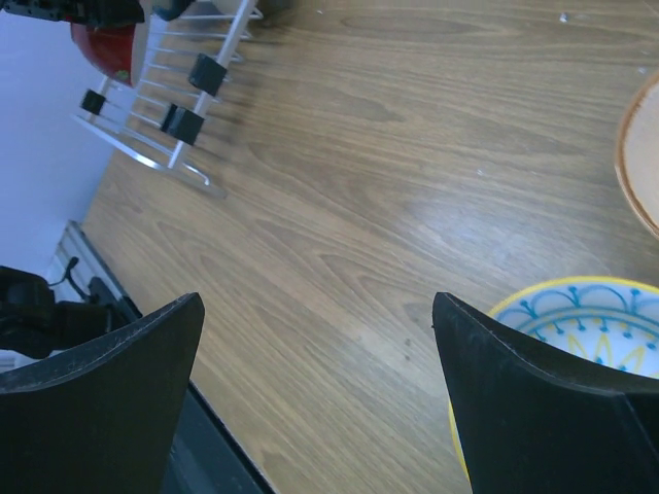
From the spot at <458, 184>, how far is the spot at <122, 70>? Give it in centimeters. 37.7cm.
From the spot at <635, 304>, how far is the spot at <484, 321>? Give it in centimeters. 11.1cm.
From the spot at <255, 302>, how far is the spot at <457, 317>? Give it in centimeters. 29.0cm.
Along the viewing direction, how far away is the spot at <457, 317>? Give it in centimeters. 12.0cm.
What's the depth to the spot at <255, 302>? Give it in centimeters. 38.6cm.
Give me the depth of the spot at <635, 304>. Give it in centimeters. 17.3cm.
